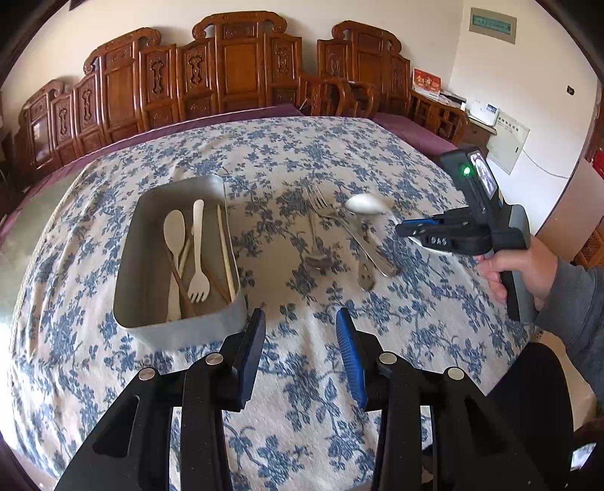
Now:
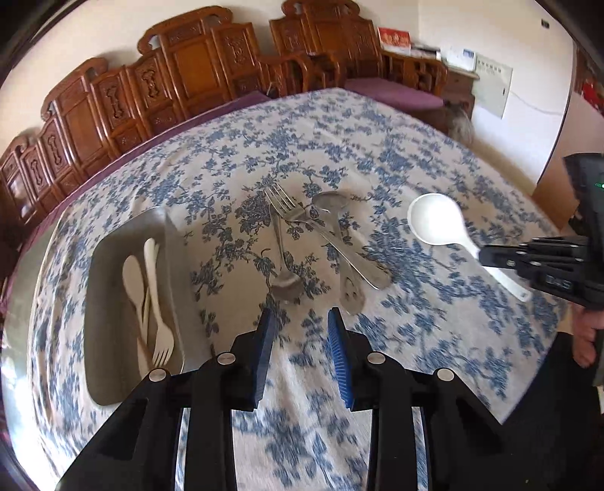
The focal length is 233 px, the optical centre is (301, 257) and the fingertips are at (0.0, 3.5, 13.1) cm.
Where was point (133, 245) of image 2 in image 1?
[180, 202]
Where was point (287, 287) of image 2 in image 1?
[319, 260]
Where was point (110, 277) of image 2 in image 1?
[150, 224]
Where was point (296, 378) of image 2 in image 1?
[318, 330]
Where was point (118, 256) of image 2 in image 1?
[162, 208]
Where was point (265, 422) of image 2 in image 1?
[287, 364]
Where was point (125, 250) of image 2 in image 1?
[171, 205]
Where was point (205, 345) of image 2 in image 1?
[240, 294]
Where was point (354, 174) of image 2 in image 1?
[375, 193]
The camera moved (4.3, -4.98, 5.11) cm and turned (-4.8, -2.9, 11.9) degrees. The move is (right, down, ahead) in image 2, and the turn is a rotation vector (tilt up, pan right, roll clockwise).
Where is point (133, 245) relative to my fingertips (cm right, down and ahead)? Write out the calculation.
Same point in image 1: (180, 202)
Lens distortion: too large to triangulate
Depth by eye ≈ 24.4 cm
Right of the camera ≈ -21.9 cm
Down from the camera ≈ -1.5 cm
Offset = (right, down, depth) − fingertips = (-21.9, -1.5, 24.4) − (0.0, 3.5, 13.1) = (-21.9, -5.0, 11.3) cm
Between the fingers? no
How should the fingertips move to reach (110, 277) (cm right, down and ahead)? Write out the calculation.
Same point in image 1: (150, 224)
Lens distortion: too large to triangulate
Depth by eye ≈ 22.0 cm
Right of the camera ≈ -24.3 cm
Down from the camera ≈ 2.6 cm
Offset = (right, down, depth) − fingertips = (-24.3, 2.6, 22.0) − (0.0, 3.5, 13.1) = (-24.3, -0.9, 8.9) cm
Between the fingers? no
